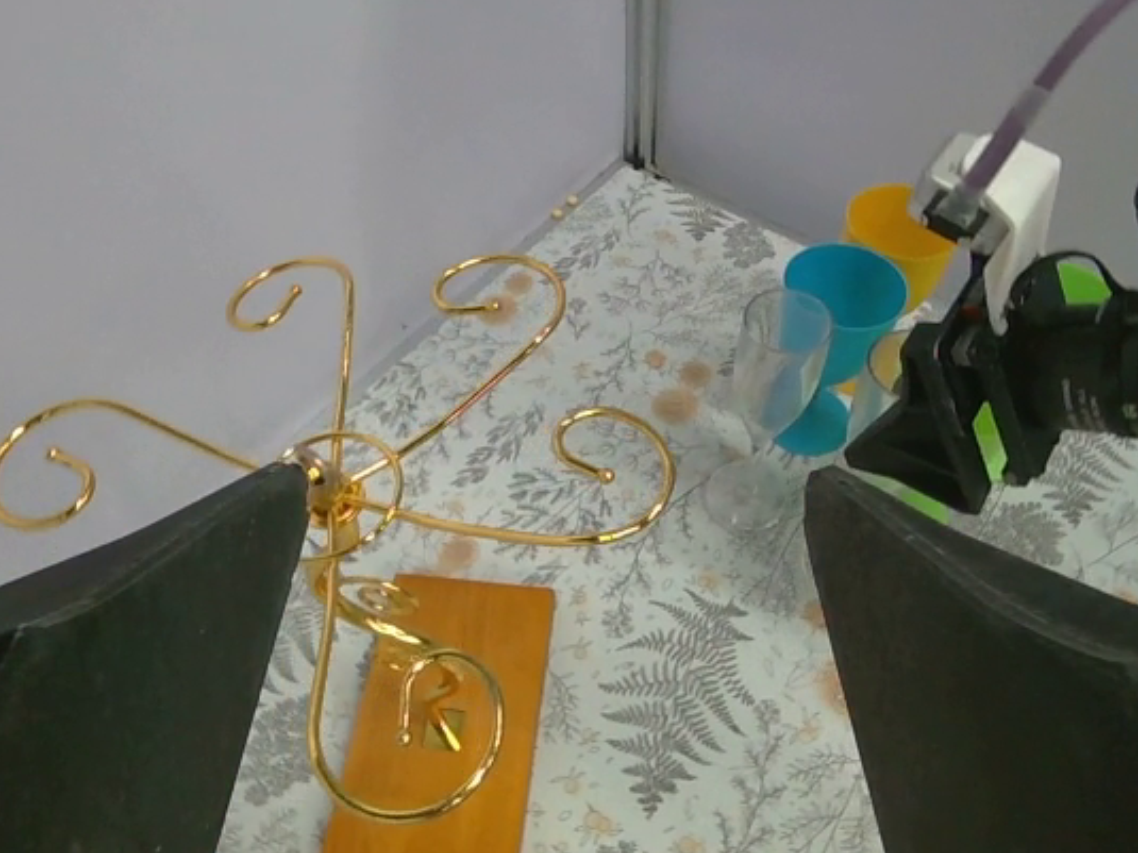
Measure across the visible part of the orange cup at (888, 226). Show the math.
Actual span ≈ 9.0 cm
Edge pixels: (859, 193), (938, 282)
Apparent span = √((938 − 859)² + (282 − 193)²) = 119 px
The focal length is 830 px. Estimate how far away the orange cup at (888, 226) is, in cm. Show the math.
Distance from the camera = focal length × actual span ÷ apparent span = 830 × 9.0 ÷ 119 = 62.8 cm
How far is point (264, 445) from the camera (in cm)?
71.1
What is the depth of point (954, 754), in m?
0.093
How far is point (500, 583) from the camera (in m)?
0.604
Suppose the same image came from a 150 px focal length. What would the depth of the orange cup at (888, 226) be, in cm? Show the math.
Distance from the camera = focal length × actual span ÷ apparent span = 150 × 9.0 ÷ 119 = 11.3 cm
